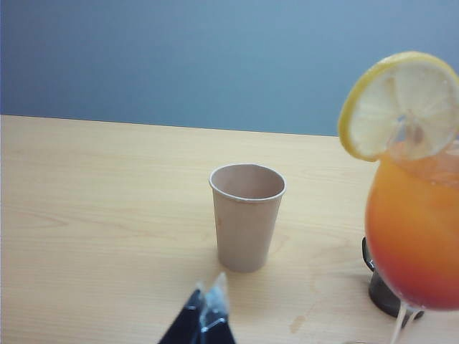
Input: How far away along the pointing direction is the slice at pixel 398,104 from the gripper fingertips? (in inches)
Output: Still 3.3 inches.
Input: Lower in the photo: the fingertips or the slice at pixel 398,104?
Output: The fingertips are lower in the photo.
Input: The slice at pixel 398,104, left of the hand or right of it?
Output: My answer: right.
